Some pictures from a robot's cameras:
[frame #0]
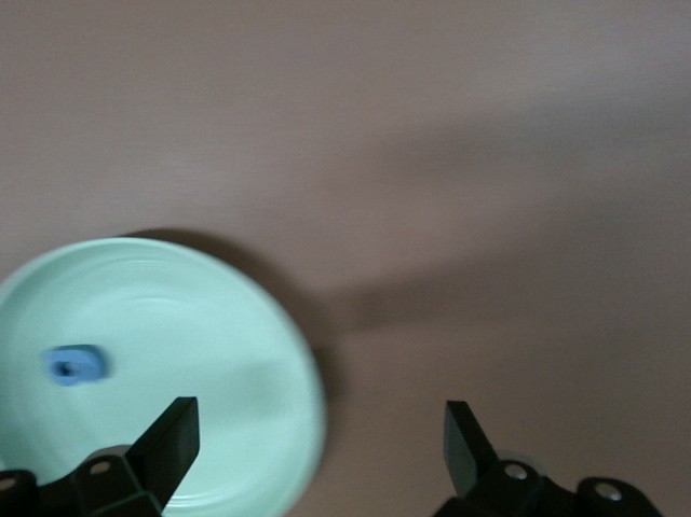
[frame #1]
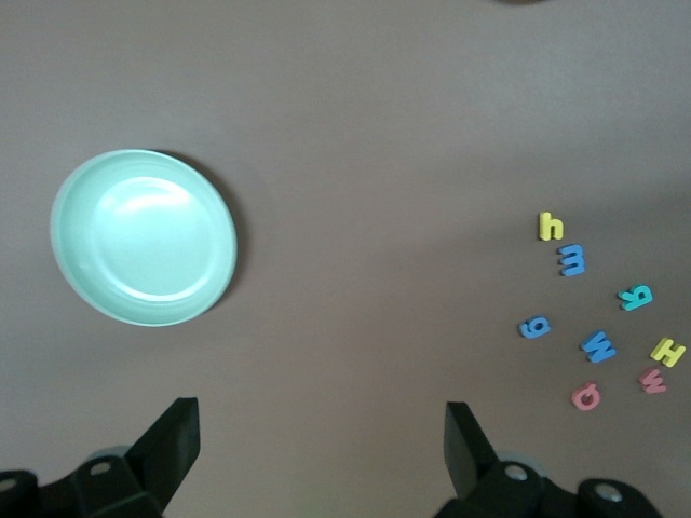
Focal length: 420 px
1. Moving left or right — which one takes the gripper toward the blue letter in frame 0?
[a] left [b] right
a
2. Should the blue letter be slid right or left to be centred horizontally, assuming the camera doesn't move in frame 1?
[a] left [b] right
a
